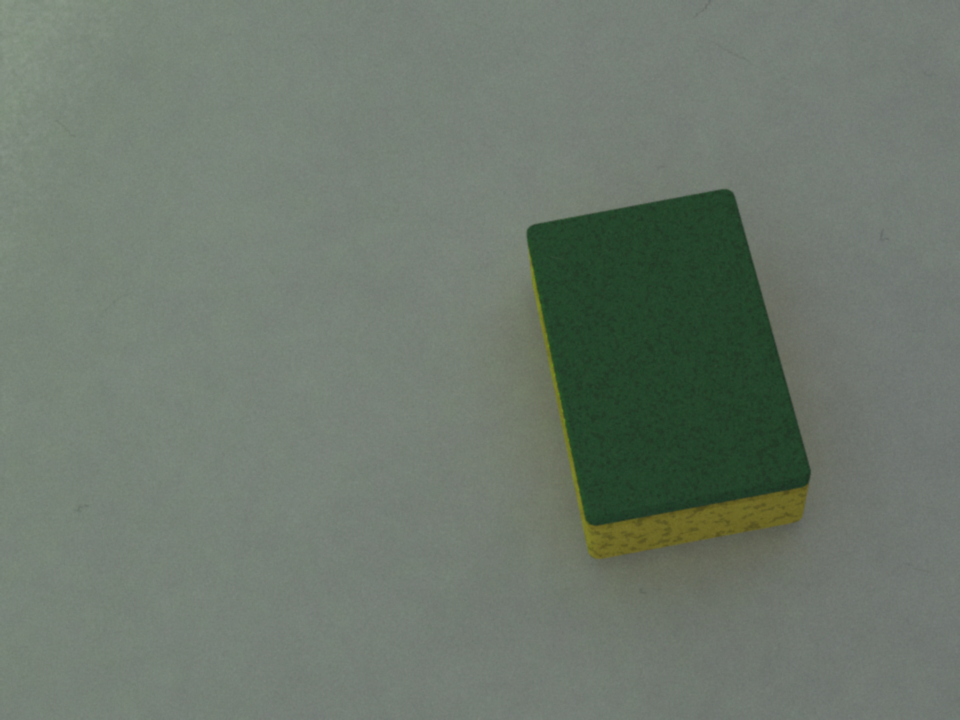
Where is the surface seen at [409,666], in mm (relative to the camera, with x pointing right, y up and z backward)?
(-21, -89, -525)

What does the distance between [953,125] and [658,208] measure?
0.378 feet

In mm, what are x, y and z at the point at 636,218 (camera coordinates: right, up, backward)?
(48, 43, -550)

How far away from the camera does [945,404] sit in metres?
0.548

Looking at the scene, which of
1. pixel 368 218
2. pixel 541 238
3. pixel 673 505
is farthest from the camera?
pixel 368 218

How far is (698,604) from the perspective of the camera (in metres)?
0.526

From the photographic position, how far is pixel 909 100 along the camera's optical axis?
1.970ft

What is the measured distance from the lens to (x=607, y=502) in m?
0.507

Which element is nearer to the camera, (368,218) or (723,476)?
(723,476)

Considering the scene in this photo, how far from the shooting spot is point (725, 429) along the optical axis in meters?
0.515

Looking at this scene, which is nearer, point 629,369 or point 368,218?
point 629,369

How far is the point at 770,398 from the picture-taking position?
51.8 centimetres

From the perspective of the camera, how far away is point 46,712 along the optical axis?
528 mm

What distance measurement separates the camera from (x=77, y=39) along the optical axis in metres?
0.643

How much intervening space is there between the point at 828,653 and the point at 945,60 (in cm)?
21.4

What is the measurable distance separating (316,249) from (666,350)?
0.131 meters

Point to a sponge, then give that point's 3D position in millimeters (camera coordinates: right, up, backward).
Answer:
[666,375], at (54, -5, -524)

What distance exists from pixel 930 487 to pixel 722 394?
2.84 inches
